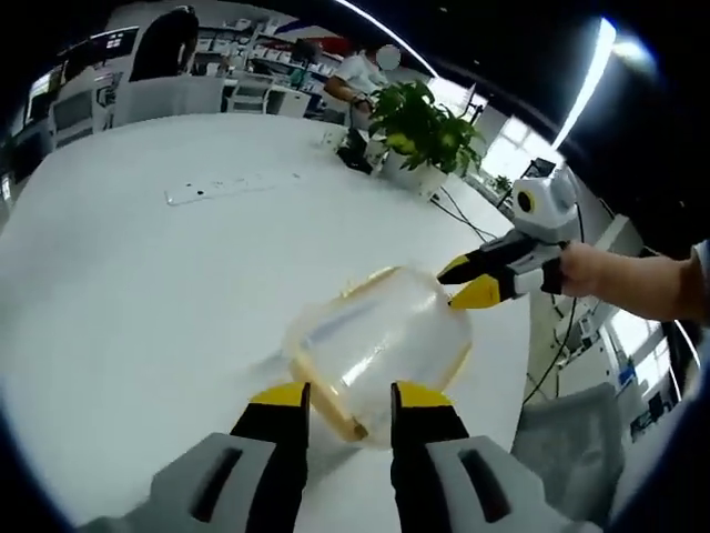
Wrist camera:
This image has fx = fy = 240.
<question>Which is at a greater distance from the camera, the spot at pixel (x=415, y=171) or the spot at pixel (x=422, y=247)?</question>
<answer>The spot at pixel (x=415, y=171)</answer>
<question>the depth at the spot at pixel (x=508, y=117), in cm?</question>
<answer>370.8 centimeters</answer>
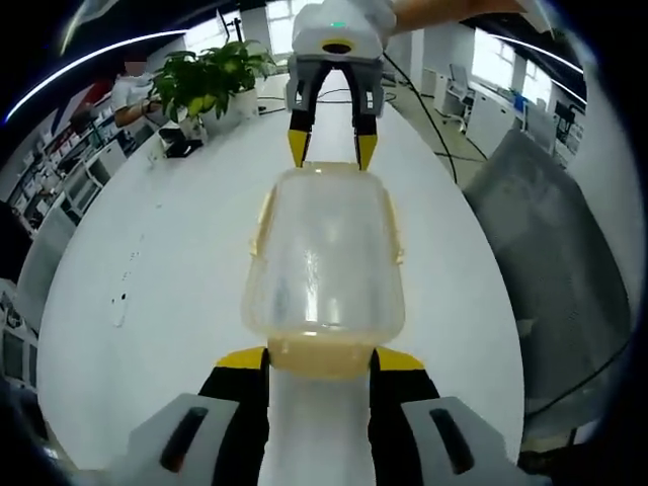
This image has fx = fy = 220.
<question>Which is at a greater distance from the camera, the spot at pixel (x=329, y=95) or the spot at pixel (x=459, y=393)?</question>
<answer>The spot at pixel (x=329, y=95)</answer>
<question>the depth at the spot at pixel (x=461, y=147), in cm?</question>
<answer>190.7 centimeters</answer>
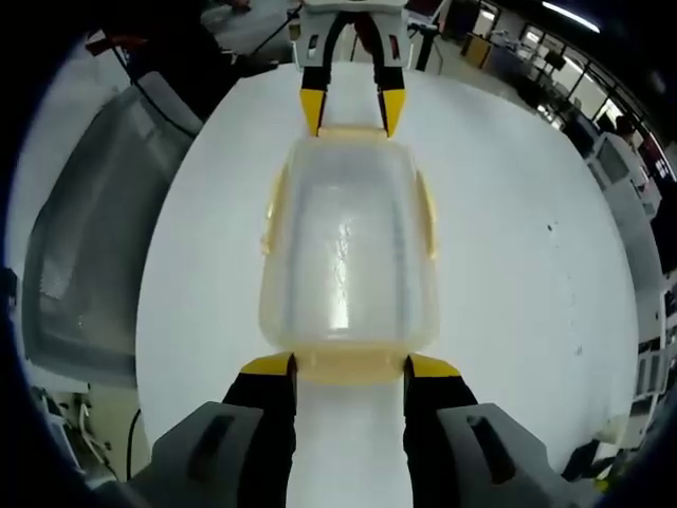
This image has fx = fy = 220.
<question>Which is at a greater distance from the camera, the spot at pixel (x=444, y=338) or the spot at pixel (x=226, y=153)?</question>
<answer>The spot at pixel (x=226, y=153)</answer>
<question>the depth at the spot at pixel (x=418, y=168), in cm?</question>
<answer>26.2 centimeters</answer>
